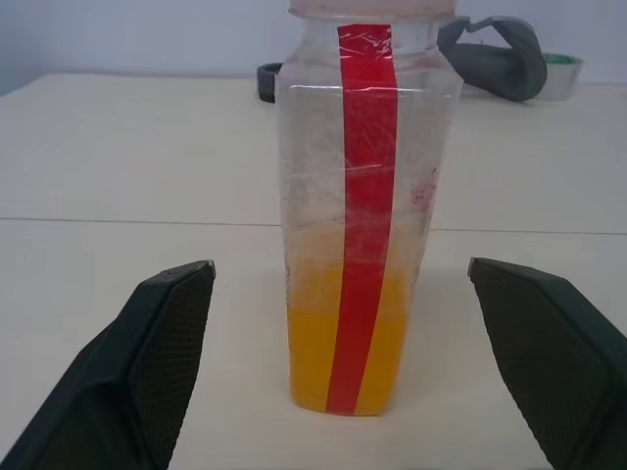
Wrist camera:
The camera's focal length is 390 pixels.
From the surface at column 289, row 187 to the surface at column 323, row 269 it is 2.8 centimeters.
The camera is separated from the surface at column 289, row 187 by 10.6 centimeters.
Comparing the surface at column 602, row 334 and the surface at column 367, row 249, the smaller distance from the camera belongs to the surface at column 602, row 334.
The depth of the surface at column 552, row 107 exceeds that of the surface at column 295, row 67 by 40.5 centimeters.
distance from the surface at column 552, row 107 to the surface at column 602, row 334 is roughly 54.4 centimeters
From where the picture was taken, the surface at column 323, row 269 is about 11.6 centimeters away.
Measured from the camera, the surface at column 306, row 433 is 15.3 centimeters away.
